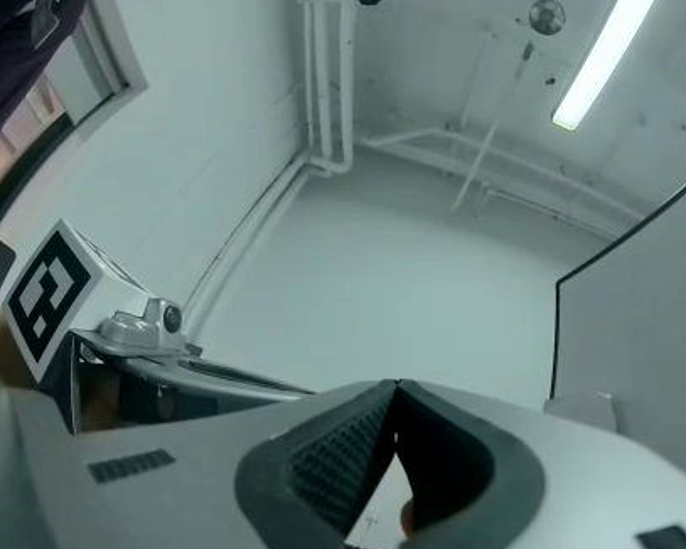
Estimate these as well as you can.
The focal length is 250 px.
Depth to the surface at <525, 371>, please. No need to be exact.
5ft
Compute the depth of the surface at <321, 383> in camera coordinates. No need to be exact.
6ft
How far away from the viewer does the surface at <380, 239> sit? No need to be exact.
7ft
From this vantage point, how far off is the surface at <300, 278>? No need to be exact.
7ft
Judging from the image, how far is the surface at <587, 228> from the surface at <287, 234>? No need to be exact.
10ft
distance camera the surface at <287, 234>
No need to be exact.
7ft
